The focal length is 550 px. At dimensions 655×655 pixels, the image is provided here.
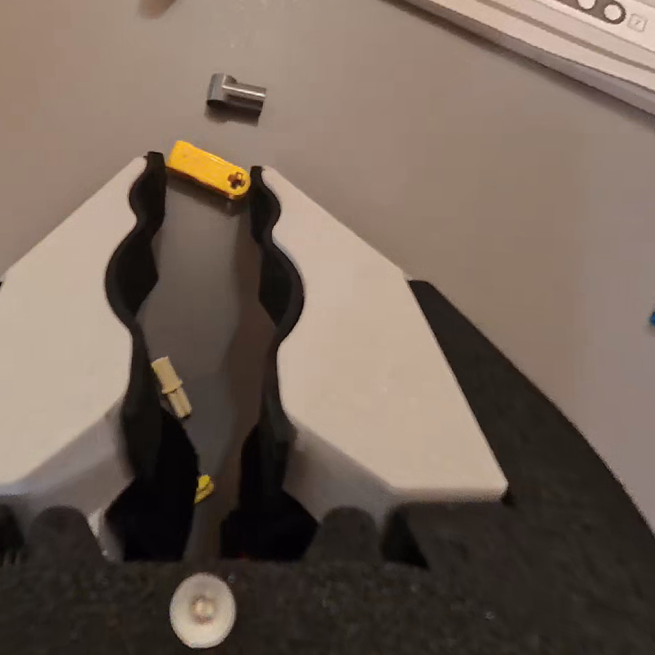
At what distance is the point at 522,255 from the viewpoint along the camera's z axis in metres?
0.167

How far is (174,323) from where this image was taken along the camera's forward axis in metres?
0.145

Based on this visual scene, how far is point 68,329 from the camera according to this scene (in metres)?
0.080

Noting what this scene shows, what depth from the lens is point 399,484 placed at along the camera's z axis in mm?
71

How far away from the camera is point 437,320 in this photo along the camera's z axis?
3.65 inches

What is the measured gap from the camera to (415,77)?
15.8cm

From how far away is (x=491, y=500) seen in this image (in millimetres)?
72

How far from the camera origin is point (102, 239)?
97 millimetres

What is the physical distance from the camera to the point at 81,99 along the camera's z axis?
13.6 centimetres
